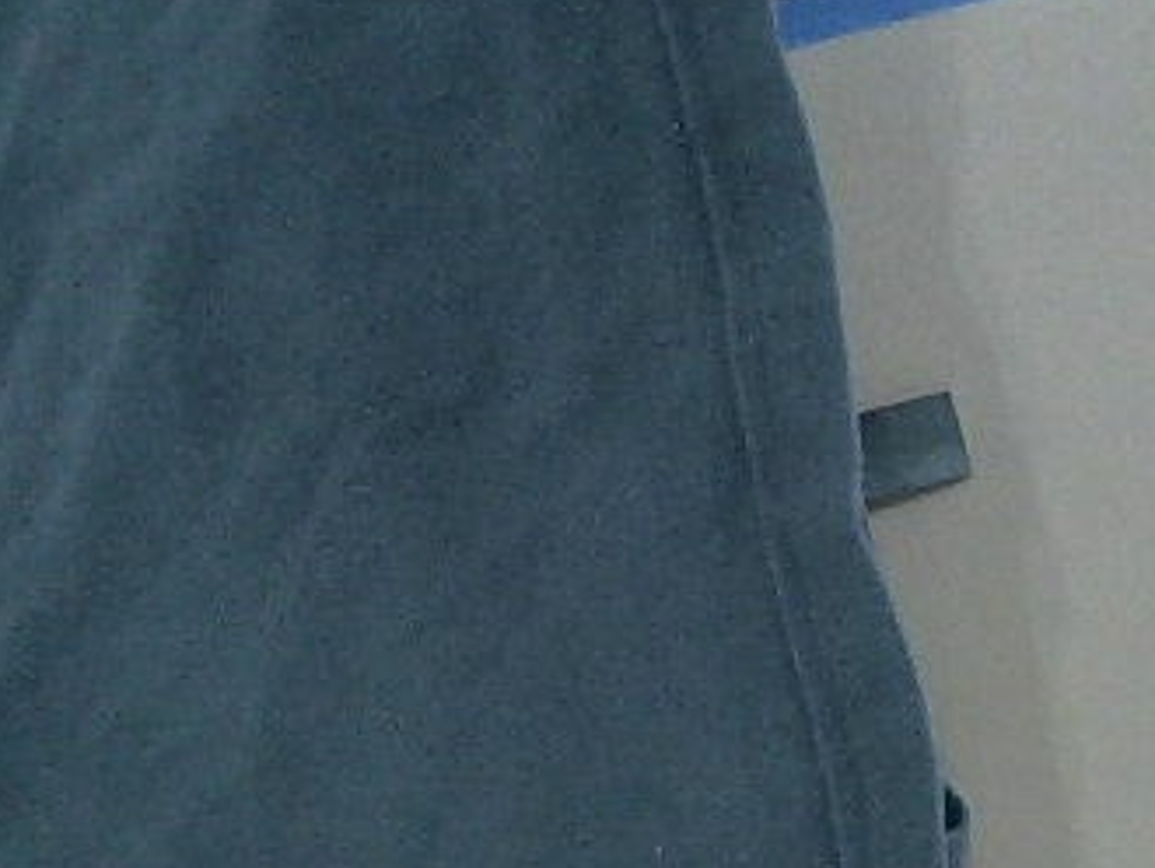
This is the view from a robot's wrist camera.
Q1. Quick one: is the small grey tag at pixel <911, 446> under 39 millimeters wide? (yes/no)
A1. yes

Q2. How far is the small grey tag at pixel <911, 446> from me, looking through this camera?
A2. 0.298 meters

